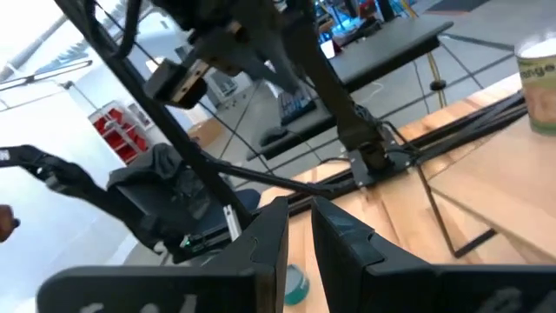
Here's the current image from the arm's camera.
1. State the gripper-frame displacement from the fingertips to the can near x=535, y=51.
[a] left by 0.26 m, down by 0.06 m, forward by 0.21 m [b] right by 0.26 m, down by 0.06 m, forward by 0.21 m [c] left by 0.26 m, up by 0.06 m, forward by 0.21 m [d] right by 0.26 m, up by 0.06 m, forward by 0.21 m
[d] right by 0.26 m, up by 0.06 m, forward by 0.21 m
